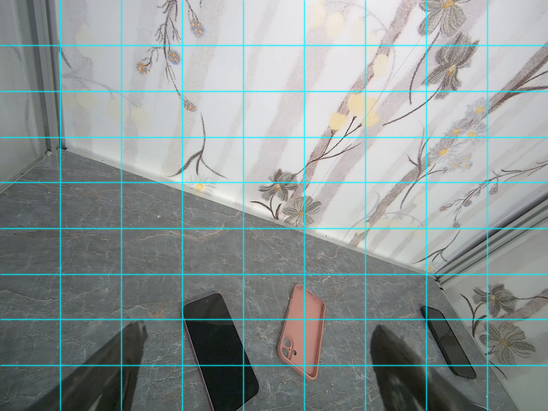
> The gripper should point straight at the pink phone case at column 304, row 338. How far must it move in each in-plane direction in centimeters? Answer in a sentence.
For a straight-on approach to the pink phone case at column 304, row 338, shift the end effector 9.0cm to the right and 30.3cm down.
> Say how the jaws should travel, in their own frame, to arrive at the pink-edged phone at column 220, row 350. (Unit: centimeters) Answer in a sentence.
For the jaws to reach the pink-edged phone at column 220, row 350, they need to travel 5.0cm to the left, 24.5cm down and 15.0cm forward.
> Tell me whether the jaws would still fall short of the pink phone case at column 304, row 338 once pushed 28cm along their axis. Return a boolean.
False
